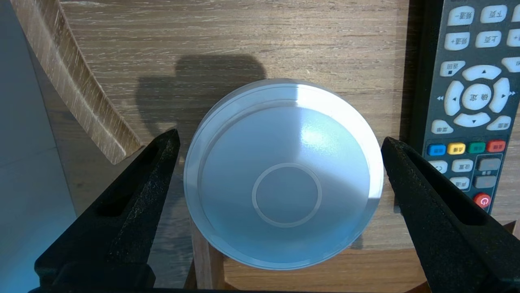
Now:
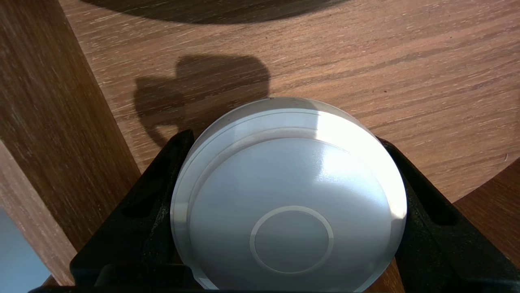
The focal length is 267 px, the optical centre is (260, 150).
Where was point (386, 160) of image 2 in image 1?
on the gripper
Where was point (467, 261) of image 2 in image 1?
on the gripper
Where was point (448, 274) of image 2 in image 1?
on the gripper
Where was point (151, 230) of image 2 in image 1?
on the gripper
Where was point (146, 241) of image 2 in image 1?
on the gripper
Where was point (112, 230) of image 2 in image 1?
on the gripper
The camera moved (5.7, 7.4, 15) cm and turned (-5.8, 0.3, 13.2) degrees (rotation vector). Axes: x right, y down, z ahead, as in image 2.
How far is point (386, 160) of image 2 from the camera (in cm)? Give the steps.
In image 1: it moves with the camera, so can't triangulate
Depth by eye ≈ 7.9 cm
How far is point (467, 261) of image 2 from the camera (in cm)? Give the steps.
In image 1: it moves with the camera, so can't triangulate
Depth by eye ≈ 6.3 cm
